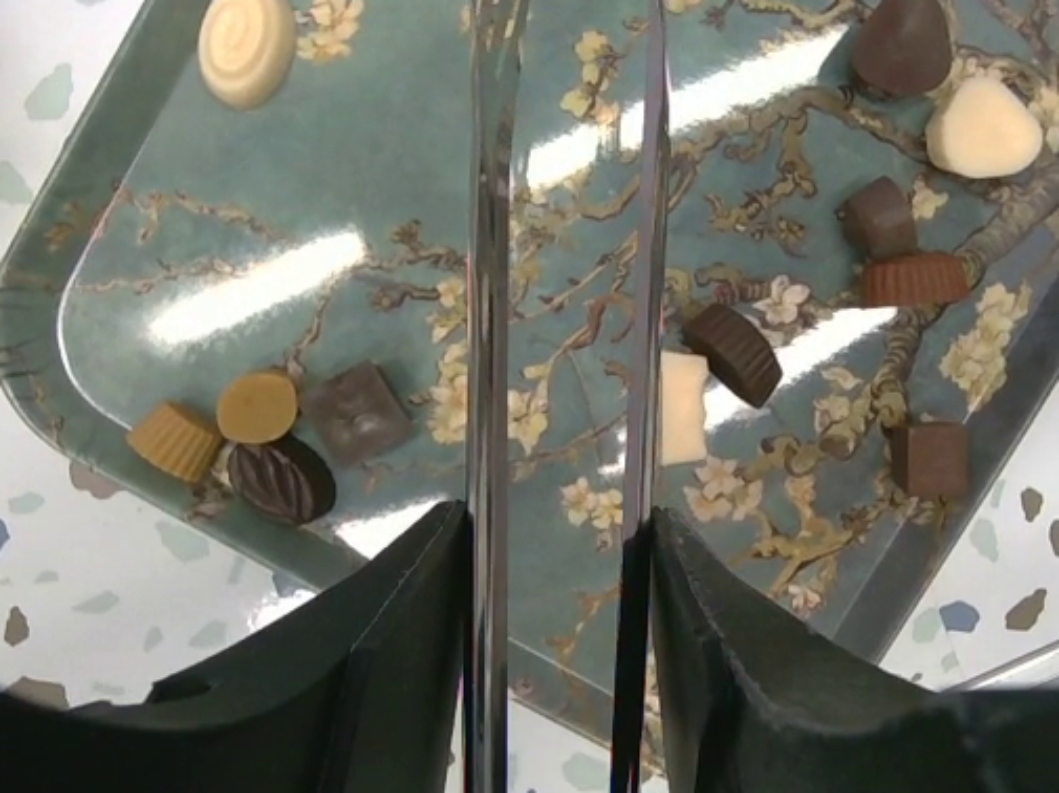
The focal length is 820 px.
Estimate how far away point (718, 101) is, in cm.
26.6
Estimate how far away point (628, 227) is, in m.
0.269
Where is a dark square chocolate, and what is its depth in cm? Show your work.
Position in the image: (353, 410)
Endpoints: (335, 376), (377, 453)
Span in the image = √((377 - 335)² + (453 - 376)²) = 88 px
True span ≈ 2.7 cm
Distance = focal length · true span / span in the image = 820 · 2.7 / 88 = 25.2 cm
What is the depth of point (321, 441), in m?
0.253
